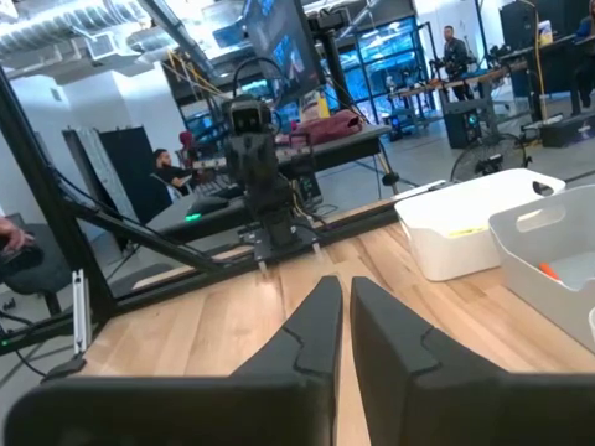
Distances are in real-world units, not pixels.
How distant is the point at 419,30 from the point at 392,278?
201.97 inches

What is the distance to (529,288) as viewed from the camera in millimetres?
389

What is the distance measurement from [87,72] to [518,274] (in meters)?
5.832

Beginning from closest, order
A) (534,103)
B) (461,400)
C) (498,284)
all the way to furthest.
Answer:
(461,400)
(498,284)
(534,103)

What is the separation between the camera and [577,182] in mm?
2885

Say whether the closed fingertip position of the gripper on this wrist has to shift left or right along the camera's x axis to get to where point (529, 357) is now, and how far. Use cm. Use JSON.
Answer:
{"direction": "right", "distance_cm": 18.8}

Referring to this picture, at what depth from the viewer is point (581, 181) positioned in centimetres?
287.8

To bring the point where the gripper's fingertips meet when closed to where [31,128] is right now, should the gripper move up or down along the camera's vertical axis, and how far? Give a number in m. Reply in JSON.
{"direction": "up", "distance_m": 0.183}

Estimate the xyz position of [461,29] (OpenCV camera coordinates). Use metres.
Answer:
(1.937, -2.285, 4.672)

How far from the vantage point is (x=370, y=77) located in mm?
5045

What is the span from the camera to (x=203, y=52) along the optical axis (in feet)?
17.001

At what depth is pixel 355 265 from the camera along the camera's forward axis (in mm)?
645

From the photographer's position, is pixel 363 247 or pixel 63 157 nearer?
pixel 363 247

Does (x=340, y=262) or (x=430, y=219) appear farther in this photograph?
(x=340, y=262)

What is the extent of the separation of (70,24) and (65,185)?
447.4 cm

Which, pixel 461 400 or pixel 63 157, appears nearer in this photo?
pixel 461 400

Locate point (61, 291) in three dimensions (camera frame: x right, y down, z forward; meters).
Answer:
(-0.976, 0.285, 1.680)

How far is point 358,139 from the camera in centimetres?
106.5

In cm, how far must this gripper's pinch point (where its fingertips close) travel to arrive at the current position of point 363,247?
60.5

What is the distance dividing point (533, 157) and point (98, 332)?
13.503 ft

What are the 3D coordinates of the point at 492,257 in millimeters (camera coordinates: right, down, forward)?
(241, 42, 489)

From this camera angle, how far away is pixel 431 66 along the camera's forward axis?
484.1cm

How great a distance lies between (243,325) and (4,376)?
10.101 ft

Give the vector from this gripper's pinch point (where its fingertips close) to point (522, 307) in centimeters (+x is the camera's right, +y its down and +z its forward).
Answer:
(22.0, 6.9, 29.9)

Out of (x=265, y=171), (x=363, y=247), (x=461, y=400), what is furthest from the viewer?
(x=363, y=247)

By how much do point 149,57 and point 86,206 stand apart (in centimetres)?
510.3

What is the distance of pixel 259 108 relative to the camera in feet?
1.971
